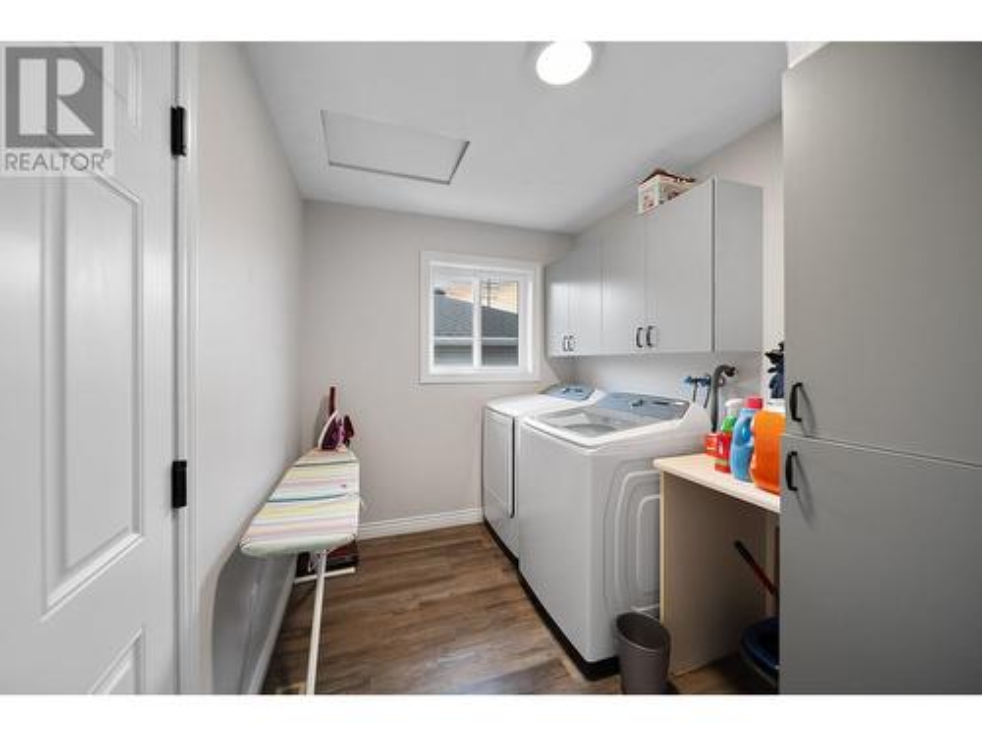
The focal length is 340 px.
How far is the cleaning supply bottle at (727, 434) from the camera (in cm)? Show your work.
Endpoints: (735, 398), (720, 471)
Real size ≈ 29.6 cm
Size in the image = sqrt((735 - 720)^2 + (471 - 398)^2) = 75 px
Depth = focal length * real size / size in the image = 340 * 29.6 / 75 = 134.2 cm
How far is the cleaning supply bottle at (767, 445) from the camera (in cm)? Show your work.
Endpoints: (769, 407), (763, 490)
Real size ≈ 28.5 cm
Size in the image = sqrt((769 - 763)^2 + (490 - 407)^2) = 83 px
Depth = focal length * real size / size in the image = 340 * 28.5 / 83 = 116.7 cm
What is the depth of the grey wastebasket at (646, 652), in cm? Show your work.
Endpoints: (641, 612), (641, 694)
Real size ≈ 31.1 cm
Size in the image = 694 - 612 = 82 px
Depth = focal length * real size / size in the image = 340 * 31.1 / 82 = 129.0 cm
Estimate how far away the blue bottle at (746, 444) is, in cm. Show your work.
Endpoints: (751, 397), (738, 480)
Real size ≈ 31.2 cm
Size in the image = sqrt((751 - 738)^2 + (480 - 397)^2) = 84 px
Depth = focal length * real size / size in the image = 340 * 31.2 / 84 = 126.3 cm
